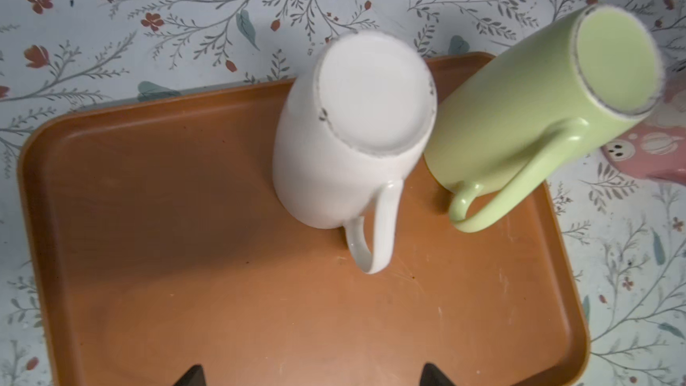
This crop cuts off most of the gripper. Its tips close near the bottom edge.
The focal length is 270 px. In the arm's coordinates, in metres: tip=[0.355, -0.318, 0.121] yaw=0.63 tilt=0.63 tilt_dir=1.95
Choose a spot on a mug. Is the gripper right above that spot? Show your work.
Mug: pixel (573, 85)
Going straight down, the gripper lands at: (287, 322)
Gap right in the picture: about 0.122 m
Gap up in the picture: about 0.114 m
Picture right, in the arm's axes = (cos(yaw), sin(yaw)) = (cos(0.63), sin(0.63)) = (0.808, 0.589)
Picture up, in the arm's axes = (-sin(yaw), cos(yaw)) = (-0.589, 0.808)
Move = gap right * picture right + gap up * picture up = 0.122 * (0.808, 0.589) + 0.114 * (-0.589, 0.808) = (0.031, 0.164) m
Goal = tip + move = (0.355, -0.318) + (0.031, 0.164) = (0.386, -0.154) m
Length of the move = sqrt(0.031^2 + 0.164^2) = 0.167 m
Lined up (within 0.02 m)? 0.167 >= 0.02, so no
